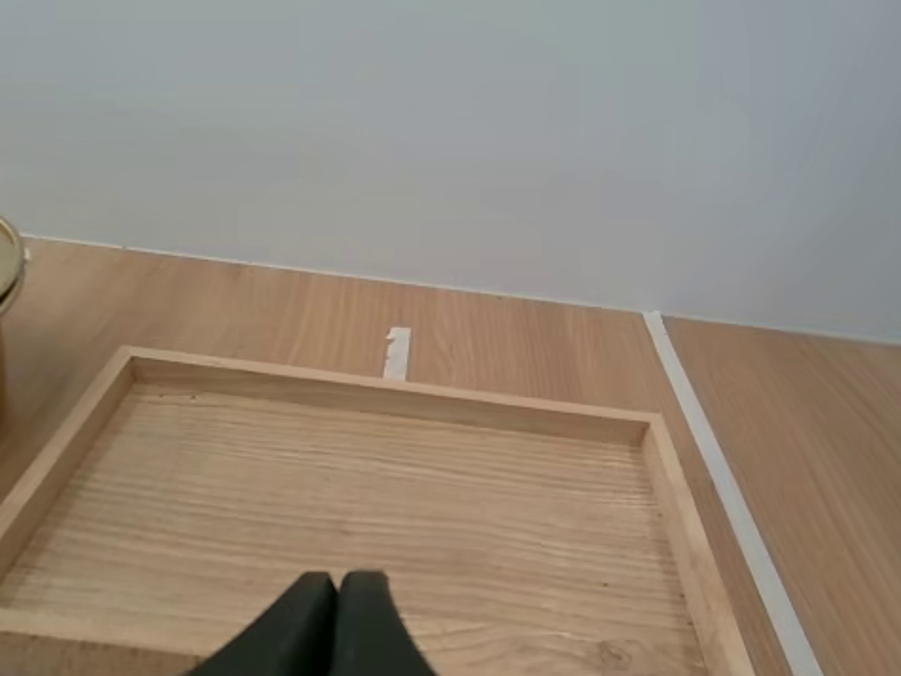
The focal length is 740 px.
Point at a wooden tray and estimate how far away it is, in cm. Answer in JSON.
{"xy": [530, 529], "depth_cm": 30.1}
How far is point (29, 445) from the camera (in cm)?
31.9
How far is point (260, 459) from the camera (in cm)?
31.7
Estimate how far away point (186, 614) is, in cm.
24.9
